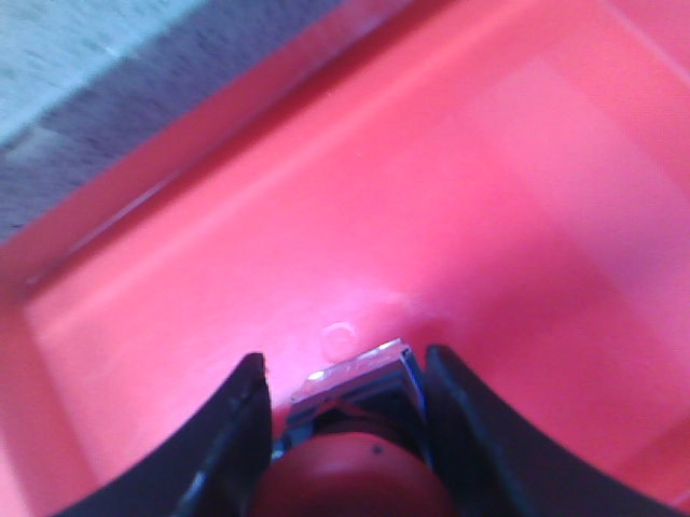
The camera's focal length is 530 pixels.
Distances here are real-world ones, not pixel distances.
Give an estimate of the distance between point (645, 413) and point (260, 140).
About 18.0 centimetres
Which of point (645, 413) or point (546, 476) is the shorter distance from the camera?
Point (546, 476)
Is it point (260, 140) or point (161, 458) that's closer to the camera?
Point (161, 458)
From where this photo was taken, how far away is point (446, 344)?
About 20.0 centimetres
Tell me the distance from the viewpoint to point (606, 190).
About 20.0 centimetres
